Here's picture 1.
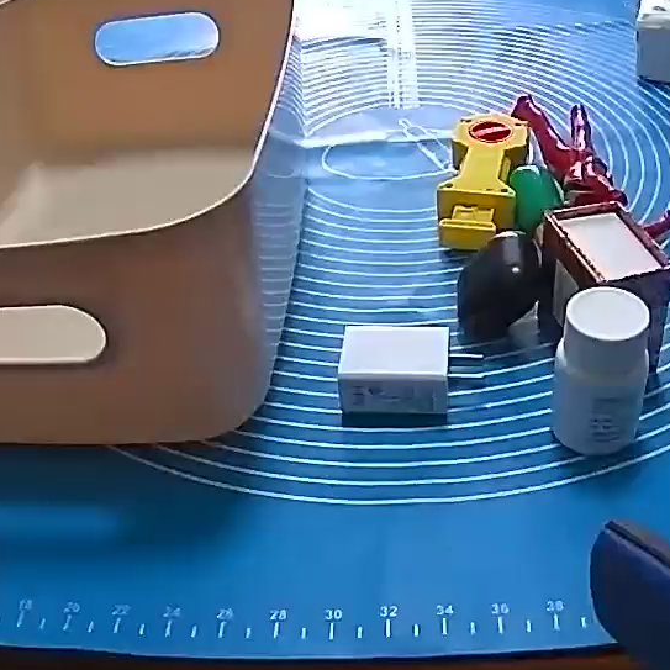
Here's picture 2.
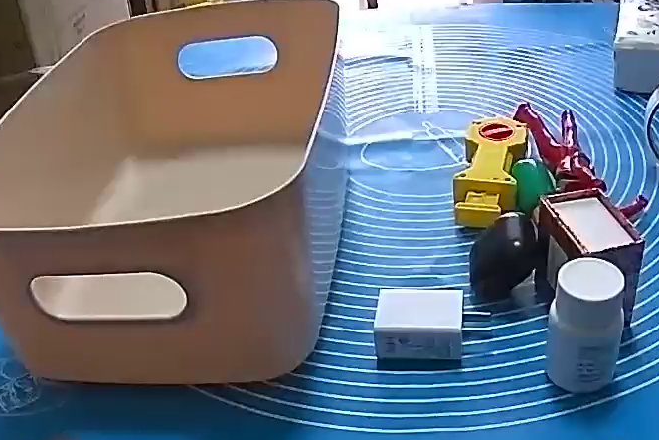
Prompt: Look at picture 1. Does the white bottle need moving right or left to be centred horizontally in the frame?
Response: Left

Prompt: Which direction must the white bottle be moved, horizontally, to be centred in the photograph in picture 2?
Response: Left

